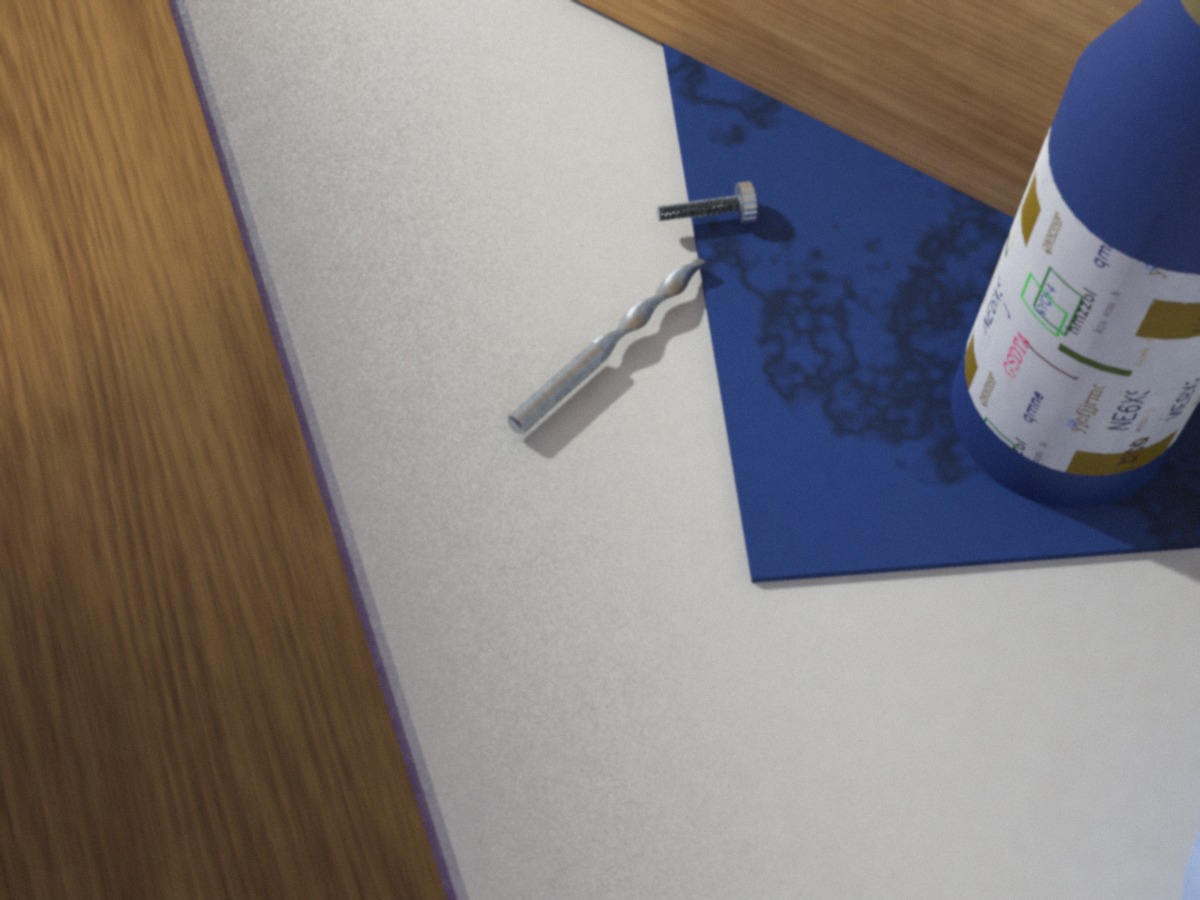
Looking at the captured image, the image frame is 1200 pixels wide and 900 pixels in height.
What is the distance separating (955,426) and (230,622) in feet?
2.725

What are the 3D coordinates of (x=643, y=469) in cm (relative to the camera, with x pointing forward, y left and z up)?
(44.6, -1.0, -0.4)

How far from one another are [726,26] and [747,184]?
0.043 metres

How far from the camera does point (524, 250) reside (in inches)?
18.67

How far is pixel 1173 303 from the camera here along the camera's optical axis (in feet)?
1.233

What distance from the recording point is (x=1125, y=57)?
0.353m

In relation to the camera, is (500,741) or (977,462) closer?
(500,741)

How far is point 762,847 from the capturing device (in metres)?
0.405

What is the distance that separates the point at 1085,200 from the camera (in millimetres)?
367

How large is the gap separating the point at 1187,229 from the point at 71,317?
41.90 inches

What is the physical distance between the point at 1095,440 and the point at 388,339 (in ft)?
0.515

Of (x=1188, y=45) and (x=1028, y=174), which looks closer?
(x=1188, y=45)

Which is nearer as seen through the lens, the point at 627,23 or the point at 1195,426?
the point at 1195,426

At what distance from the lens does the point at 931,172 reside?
1.599 ft

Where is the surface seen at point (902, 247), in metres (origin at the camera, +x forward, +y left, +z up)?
(0.477, -0.071, 0.047)

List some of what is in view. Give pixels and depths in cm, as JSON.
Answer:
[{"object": "bolt", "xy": [714, 206], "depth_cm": 47.3}]

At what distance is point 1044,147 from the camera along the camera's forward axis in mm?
385

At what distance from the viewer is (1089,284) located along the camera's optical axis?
1.248 feet
